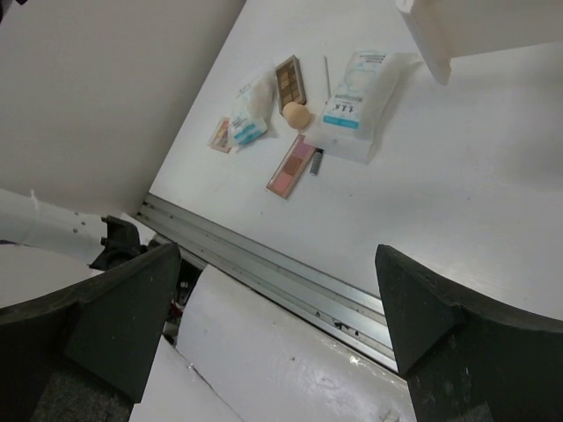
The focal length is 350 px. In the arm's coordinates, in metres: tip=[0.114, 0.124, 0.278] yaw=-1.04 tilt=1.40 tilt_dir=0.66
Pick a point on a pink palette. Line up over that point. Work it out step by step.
Pink palette: pixel (290, 170)
Where the gripper would land: (451, 330)
Gap right in the picture: about -0.190 m
Gap up in the picture: about 0.257 m
Picture right, in the arm's axes = (cos(yaw), sin(yaw)) = (cos(-1.04), sin(-1.04)) = (0.506, -0.862)
Picture up, in the arm's axes = (-sin(yaw), cos(yaw)) = (0.862, 0.506)
Move = gap right * picture right + gap up * picture up = -0.190 * (0.506, -0.862) + 0.257 * (0.862, 0.506) = (0.125, 0.294) m
New position = tip + move = (0.114, 0.124) + (0.125, 0.294) = (0.239, 0.418) m
Distance to move = sqrt(0.125^2 + 0.294^2) = 0.319 m
Lined up before moving (within 0.02 m)? 0.319 >= 0.02, so no
